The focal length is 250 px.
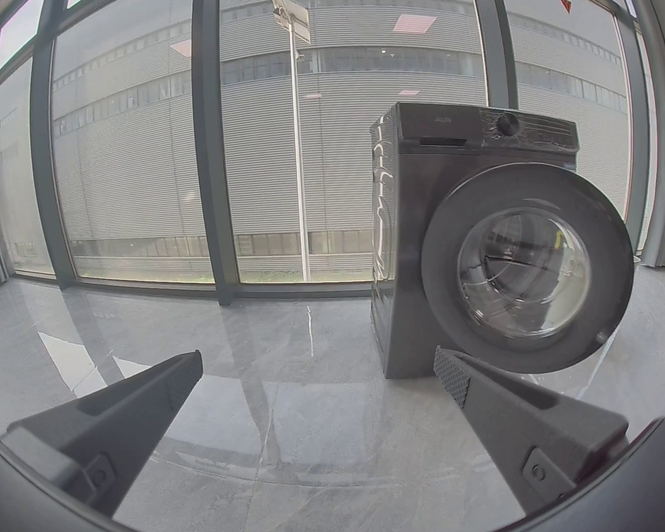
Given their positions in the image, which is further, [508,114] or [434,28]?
[434,28]

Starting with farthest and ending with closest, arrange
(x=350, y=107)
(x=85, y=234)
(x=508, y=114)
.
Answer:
1. (x=85, y=234)
2. (x=350, y=107)
3. (x=508, y=114)

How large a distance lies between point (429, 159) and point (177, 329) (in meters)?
1.239

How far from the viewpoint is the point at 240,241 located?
1.299 m

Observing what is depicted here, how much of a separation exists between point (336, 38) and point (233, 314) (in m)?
1.452

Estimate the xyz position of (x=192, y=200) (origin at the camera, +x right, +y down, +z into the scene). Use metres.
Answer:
(-0.751, -0.334, 1.181)

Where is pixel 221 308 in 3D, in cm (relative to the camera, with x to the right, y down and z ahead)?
(-58.5, 23.8, 125.5)

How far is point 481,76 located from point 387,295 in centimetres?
121.0

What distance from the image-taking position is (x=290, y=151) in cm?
111.1

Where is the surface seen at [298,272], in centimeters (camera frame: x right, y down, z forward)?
(-18.8, 3.4, 136.6)

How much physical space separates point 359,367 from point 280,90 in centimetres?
124.9

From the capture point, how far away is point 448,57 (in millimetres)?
911

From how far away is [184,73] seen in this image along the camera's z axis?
900mm

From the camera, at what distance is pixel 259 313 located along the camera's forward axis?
1.223m

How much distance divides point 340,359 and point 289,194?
796 millimetres

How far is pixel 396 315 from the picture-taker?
0.694m

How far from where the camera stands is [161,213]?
121.2cm

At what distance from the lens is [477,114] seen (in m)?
0.486

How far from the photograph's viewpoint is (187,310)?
121.2 centimetres

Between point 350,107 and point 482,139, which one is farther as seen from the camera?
point 350,107

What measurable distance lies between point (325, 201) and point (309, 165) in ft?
0.645

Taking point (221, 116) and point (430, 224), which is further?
point (221, 116)

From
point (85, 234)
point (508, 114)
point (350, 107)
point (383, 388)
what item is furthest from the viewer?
point (85, 234)
